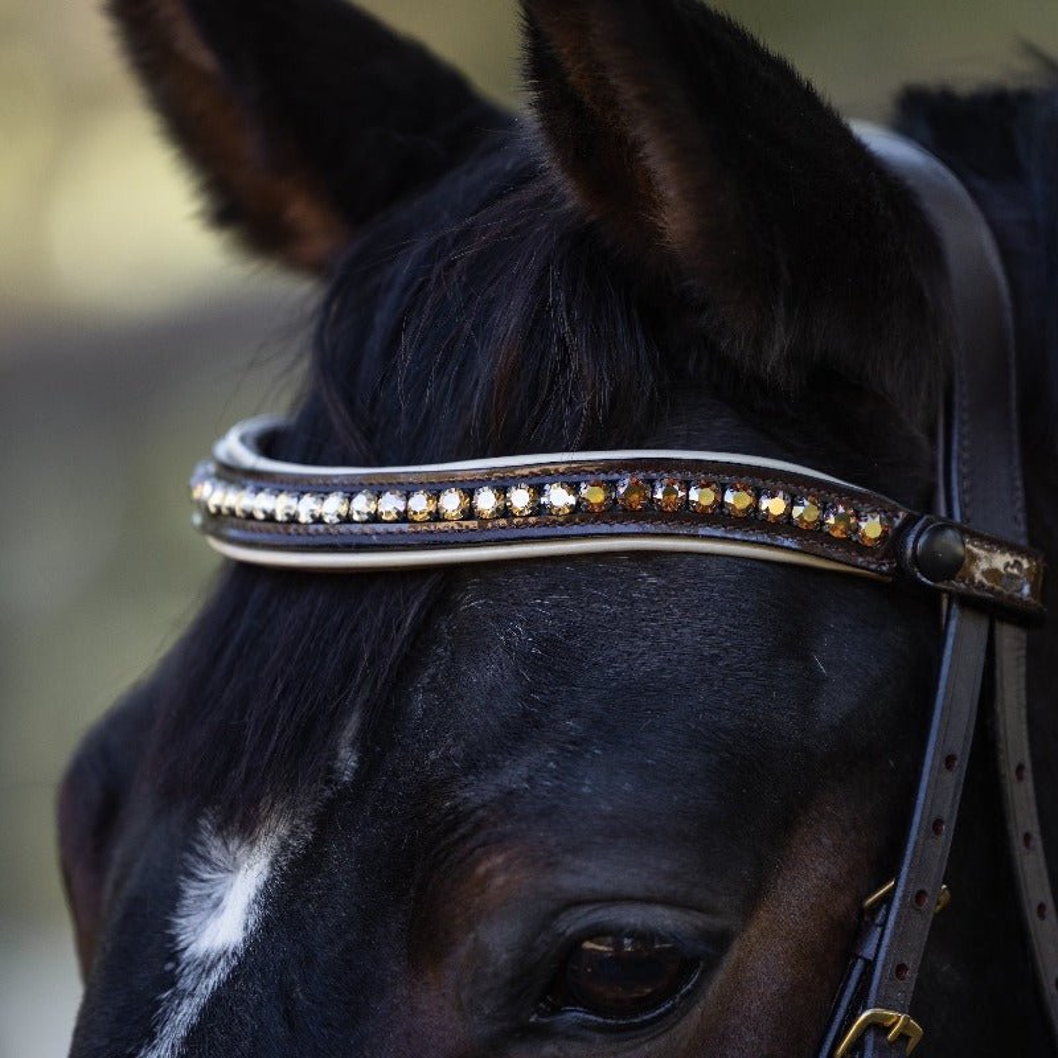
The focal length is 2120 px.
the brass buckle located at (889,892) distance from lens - 0.566 m
